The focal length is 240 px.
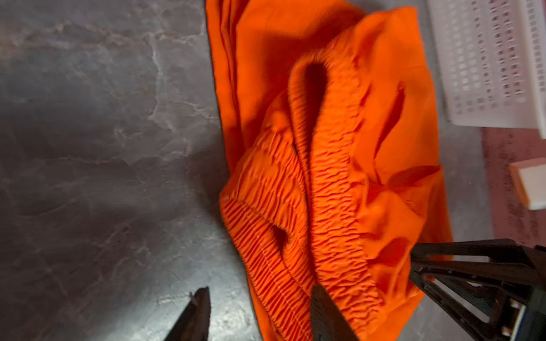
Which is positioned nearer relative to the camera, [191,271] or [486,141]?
[191,271]

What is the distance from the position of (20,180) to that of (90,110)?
0.122ft

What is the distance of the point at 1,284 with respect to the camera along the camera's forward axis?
3.40 inches

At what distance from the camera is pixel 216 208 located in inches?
5.65

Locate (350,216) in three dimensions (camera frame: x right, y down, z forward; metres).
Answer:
(0.043, 0.024, 0.140)

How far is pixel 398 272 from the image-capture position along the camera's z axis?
19.5cm

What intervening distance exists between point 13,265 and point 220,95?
0.118 meters

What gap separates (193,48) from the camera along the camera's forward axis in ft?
0.460

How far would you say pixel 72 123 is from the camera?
10.2cm

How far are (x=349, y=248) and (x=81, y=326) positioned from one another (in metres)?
0.131

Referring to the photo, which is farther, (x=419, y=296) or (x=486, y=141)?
(x=486, y=141)

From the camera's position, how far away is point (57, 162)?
0.322 feet

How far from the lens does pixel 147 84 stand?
12.3cm

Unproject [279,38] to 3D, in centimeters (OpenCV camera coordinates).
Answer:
(0.4, -8.8, 16.9)

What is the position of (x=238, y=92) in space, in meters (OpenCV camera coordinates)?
(-0.022, -0.046, 0.150)

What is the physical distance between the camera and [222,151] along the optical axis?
14.8 centimetres

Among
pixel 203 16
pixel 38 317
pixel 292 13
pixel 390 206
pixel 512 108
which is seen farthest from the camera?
pixel 512 108

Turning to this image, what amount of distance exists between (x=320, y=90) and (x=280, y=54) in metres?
0.053

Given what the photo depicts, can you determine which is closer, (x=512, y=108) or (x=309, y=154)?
(x=309, y=154)

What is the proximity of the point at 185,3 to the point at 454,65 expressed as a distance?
40.9 centimetres

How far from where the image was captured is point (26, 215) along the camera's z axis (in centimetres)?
9.1

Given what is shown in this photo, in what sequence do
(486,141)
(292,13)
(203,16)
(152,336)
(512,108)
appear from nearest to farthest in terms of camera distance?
1. (152,336)
2. (203,16)
3. (292,13)
4. (512,108)
5. (486,141)

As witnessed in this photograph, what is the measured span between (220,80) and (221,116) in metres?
0.021
